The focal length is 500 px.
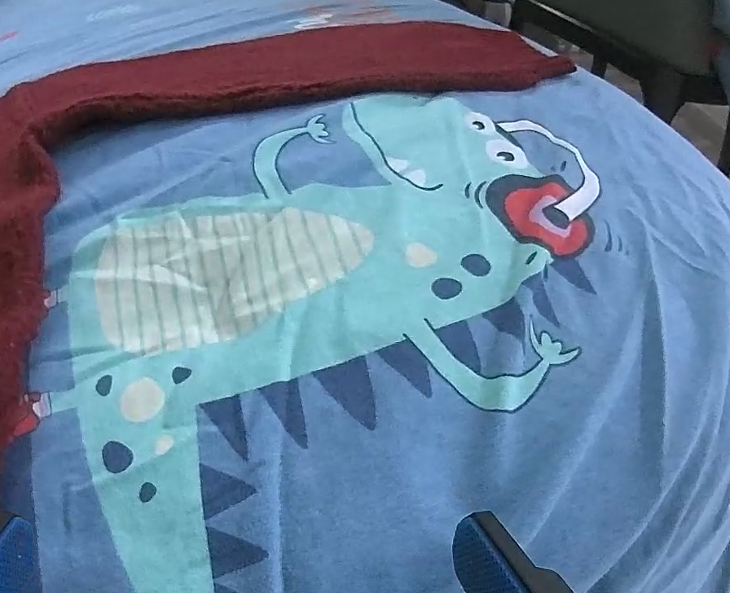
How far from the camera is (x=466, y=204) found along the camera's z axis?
0.265 metres

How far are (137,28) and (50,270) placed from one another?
0.438 meters

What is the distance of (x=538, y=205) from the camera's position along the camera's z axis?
0.266m

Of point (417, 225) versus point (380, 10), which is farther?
point (380, 10)

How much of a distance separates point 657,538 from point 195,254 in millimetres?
242

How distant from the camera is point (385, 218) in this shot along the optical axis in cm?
25.4

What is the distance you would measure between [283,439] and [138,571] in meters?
0.073

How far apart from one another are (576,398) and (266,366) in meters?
0.129

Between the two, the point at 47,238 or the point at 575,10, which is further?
the point at 575,10

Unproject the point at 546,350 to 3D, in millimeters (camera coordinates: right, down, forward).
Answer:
(79, 21, 209)

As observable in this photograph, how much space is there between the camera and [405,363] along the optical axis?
0.662ft

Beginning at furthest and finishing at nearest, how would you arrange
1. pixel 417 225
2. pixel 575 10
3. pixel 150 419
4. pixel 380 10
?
pixel 575 10 → pixel 380 10 → pixel 417 225 → pixel 150 419

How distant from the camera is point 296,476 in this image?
0.172m

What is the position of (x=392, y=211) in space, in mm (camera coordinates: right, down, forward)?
(15, -44, 258)

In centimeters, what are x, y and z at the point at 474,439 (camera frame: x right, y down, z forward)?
(4.3, 5.2, 18.4)

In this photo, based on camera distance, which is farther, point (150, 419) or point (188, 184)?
point (188, 184)

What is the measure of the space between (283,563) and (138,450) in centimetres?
7.0

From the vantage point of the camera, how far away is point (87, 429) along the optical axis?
6.78 inches

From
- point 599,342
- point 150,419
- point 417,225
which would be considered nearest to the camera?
point 150,419

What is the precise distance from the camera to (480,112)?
33.1 centimetres

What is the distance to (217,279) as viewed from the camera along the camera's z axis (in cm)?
22.6

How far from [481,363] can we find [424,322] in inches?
1.17

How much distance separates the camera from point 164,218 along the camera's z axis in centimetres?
24.8
